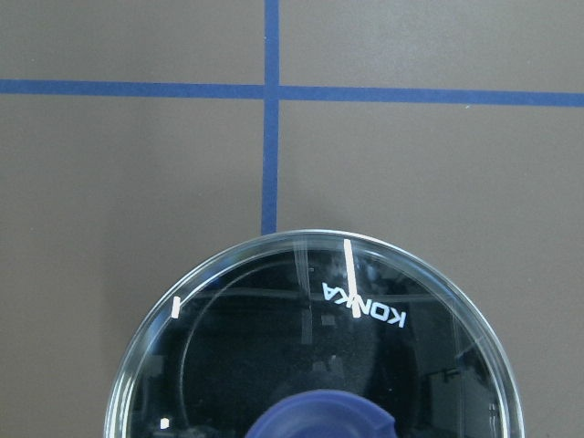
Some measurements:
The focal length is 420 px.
- The point at (191, 49) is how far from the camera?
- The camera sees the point at (191, 49) at a depth of 29.3 cm.
- Work out how far the point at (532, 213) is from the camera's viewpoint.
- The estimated depth of the point at (532, 213) from the camera is 28.9 cm.
- How far from the camera would you say the point at (499, 207) is?
- The picture puts the point at (499, 207) at a depth of 28.9 cm.
- distance the point at (191, 49) and the point at (348, 249)
- The direct distance between the point at (191, 49) and the point at (348, 249) works out to 17.6 cm.
